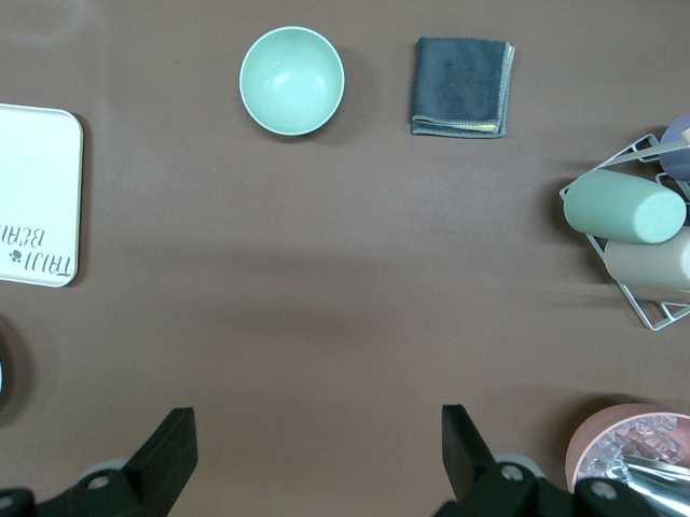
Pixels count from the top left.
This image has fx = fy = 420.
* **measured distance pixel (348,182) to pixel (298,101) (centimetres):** 13.1
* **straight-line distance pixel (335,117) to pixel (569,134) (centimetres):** 31.3
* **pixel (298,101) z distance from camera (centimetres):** 57.4
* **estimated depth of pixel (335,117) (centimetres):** 57.8
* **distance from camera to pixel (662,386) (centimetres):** 56.5
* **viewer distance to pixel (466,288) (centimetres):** 58.1
